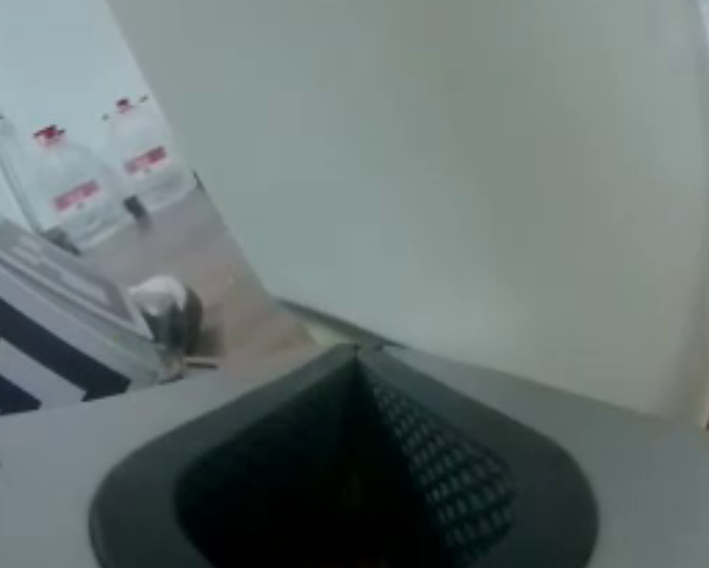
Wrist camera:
- Is the separation between the bottles at (x=67, y=156) and the camera under 0.6 metres? (yes/no)
= no
- In three-dimensional space, how far apart are pixel (x=103, y=26) and the bottles at (x=67, y=156), in meters? Just the number.
= 0.70
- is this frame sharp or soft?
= It's soft and a bit blurry, with little fine detail visible.
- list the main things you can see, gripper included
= dark gripper fingers, large pale panel, clear jugs, striped object, small white-and-dark item
- How far does the camera sit from pixel (x=54, y=9), in meters? Just the number.
= 1.46
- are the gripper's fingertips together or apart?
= together at the tips
